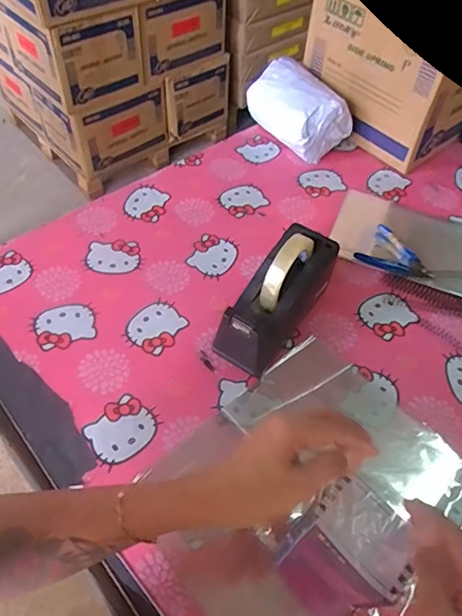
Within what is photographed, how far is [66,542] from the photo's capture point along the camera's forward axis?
35.4 cm

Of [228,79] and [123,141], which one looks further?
[228,79]

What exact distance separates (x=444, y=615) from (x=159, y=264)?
22.54 inches

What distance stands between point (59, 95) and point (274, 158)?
4.312 feet

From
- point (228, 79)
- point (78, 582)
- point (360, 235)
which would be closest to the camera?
point (360, 235)

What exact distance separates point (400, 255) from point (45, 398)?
57.0 cm

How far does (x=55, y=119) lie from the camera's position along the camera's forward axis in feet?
7.205

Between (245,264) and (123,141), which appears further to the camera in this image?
(123,141)

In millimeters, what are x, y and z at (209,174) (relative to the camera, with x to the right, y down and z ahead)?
(-40, -248, 910)

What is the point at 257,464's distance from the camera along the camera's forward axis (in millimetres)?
358

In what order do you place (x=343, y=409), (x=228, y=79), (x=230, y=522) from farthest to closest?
(x=228, y=79), (x=343, y=409), (x=230, y=522)

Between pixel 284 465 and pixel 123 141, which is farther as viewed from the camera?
pixel 123 141

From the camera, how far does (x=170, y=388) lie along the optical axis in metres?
0.631

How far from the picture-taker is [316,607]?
0.522 metres

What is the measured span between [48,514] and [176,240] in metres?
0.513

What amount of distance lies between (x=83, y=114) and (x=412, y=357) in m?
1.727

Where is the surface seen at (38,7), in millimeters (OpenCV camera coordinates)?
(-644, -1007, 1643)

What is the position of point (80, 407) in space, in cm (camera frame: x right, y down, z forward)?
(-18.7, 12.4, 61.1)

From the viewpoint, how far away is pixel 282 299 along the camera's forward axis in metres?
0.628

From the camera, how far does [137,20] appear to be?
6.185ft

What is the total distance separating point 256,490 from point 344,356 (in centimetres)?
35.3

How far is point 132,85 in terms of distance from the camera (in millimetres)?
2029

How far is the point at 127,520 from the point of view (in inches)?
14.33
